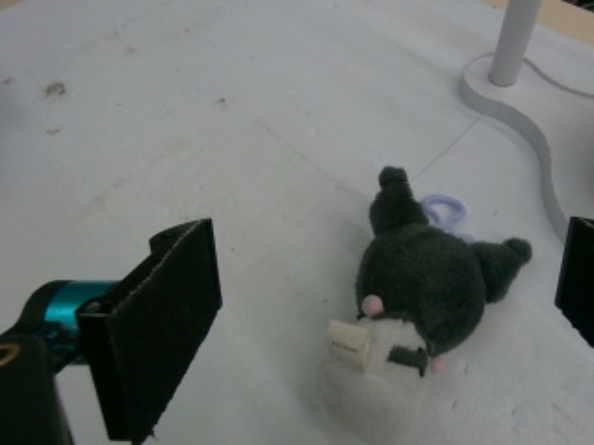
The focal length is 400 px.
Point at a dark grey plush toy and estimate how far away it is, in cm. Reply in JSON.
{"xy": [431, 277], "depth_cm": 17.5}
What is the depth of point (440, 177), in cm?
26.8
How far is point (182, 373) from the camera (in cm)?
8.0
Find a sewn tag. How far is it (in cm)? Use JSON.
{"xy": [349, 336], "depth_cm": 15.5}
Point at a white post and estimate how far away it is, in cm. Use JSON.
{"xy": [518, 45], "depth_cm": 27.5}
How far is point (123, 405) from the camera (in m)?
0.063
